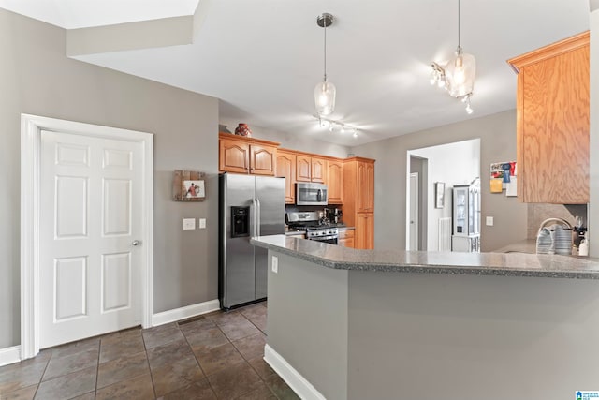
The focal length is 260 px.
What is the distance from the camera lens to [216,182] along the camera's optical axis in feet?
11.0

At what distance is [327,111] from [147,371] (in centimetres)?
247

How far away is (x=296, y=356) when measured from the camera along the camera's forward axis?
6.24 feet

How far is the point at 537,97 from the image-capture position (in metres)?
1.70

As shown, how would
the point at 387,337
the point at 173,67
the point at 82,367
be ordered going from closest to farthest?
the point at 387,337
the point at 82,367
the point at 173,67

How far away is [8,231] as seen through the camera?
7.19 feet

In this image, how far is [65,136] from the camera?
248 cm

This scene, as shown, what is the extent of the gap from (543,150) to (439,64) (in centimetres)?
123

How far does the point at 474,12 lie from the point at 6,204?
3885 millimetres

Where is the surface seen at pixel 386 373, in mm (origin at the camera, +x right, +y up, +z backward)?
(467, -933, -1418)

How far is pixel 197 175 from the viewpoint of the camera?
3135 millimetres

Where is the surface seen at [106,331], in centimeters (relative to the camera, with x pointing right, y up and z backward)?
(-197, -134, -269)

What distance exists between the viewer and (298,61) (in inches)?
97.4

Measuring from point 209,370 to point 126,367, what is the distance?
2.23 feet

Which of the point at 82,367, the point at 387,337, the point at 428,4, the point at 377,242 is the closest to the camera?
the point at 387,337

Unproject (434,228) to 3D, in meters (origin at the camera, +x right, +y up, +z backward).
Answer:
(3.00, -0.62, -5.83)

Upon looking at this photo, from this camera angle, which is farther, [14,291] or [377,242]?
[377,242]

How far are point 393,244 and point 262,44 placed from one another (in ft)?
14.0

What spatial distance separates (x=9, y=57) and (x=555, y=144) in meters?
4.14

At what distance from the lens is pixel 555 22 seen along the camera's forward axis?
74.4 inches

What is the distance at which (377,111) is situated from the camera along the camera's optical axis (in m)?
3.77

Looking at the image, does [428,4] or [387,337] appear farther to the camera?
[428,4]

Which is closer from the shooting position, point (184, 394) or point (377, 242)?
point (184, 394)
